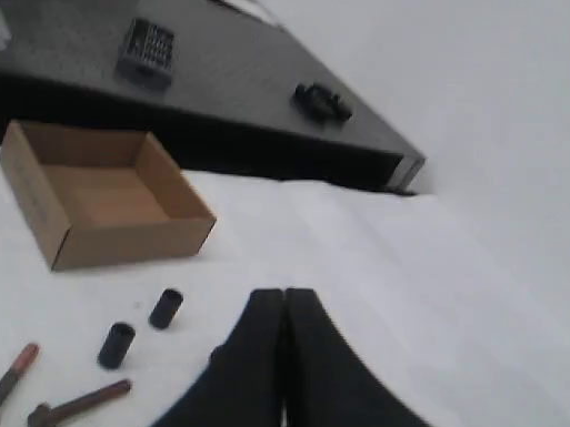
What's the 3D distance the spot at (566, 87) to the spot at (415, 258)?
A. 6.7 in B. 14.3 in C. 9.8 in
B
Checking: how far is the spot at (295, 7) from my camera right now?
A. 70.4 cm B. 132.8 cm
B
